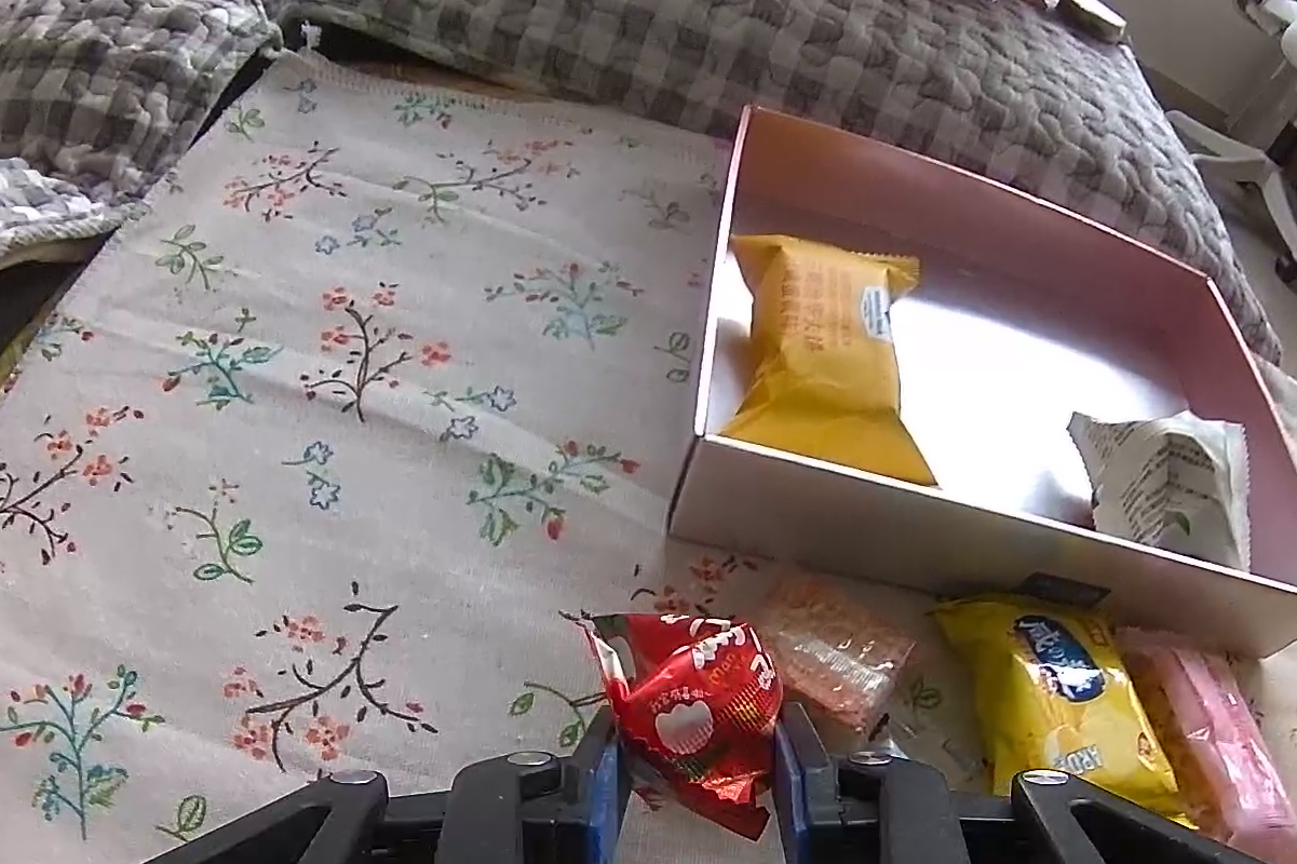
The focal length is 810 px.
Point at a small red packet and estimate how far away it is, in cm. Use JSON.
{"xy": [696, 692], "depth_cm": 13.2}
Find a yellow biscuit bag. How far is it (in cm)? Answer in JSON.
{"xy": [1056, 702], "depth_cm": 20.2}
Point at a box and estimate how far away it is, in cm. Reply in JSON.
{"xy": [1038, 312], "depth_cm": 35.0}
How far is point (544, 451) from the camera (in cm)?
24.2
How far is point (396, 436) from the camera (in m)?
0.23
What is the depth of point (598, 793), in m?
0.10
